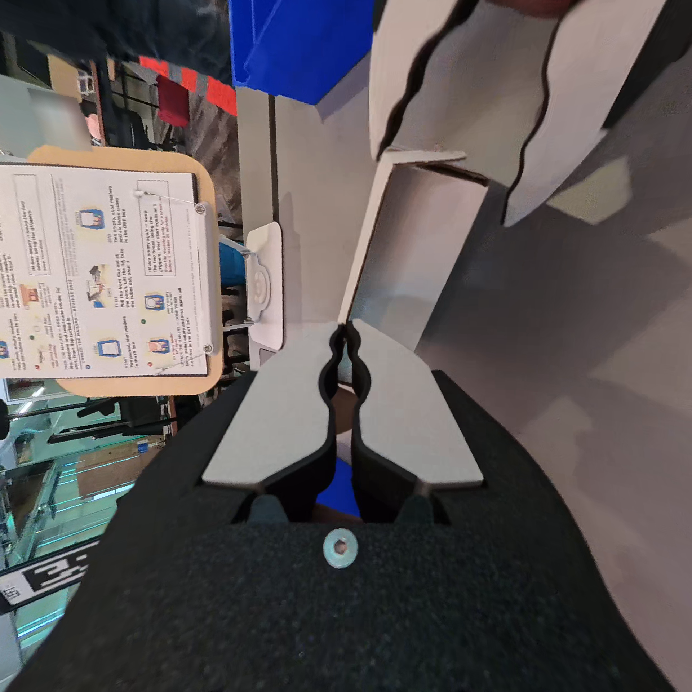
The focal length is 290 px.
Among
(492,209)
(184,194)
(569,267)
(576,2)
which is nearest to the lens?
(576,2)

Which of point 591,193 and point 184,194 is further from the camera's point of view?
point 184,194

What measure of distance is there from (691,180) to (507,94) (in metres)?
0.127

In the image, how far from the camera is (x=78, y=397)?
4.792m

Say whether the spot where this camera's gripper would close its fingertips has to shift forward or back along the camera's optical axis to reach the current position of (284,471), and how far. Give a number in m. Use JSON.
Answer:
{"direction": "back", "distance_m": 0.078}

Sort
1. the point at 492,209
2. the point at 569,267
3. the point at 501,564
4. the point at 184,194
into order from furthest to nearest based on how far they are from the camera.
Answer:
1. the point at 184,194
2. the point at 492,209
3. the point at 569,267
4. the point at 501,564

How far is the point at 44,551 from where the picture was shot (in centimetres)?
434.7

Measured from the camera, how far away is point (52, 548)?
14.428 ft

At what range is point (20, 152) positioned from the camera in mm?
4090

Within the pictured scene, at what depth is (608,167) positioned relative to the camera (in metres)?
0.167

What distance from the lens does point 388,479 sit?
6.7cm

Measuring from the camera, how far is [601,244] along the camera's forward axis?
17.3 cm

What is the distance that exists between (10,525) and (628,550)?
680.4 cm

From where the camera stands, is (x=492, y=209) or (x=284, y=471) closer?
(x=284, y=471)

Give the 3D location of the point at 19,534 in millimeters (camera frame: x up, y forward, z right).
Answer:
(-2779, 4277, -4813)

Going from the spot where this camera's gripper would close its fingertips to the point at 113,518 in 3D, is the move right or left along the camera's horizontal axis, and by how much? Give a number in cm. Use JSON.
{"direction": "left", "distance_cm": 4.4}

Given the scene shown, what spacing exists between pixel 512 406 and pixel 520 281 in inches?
3.67

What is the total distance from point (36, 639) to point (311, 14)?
7.288 meters

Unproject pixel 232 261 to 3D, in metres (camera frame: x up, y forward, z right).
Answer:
(0.644, 2.204, -0.861)

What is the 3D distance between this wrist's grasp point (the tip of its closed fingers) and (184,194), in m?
0.389

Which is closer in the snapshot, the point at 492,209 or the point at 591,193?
the point at 591,193

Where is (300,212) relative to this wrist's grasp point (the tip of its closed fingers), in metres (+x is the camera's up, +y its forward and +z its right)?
(0.191, 0.296, -0.067)

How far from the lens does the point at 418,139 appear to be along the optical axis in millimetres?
265

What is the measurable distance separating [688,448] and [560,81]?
18.8 centimetres

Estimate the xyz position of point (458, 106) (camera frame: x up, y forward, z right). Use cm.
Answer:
(19.2, 23.3, 9.0)

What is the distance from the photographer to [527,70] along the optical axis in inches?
7.63
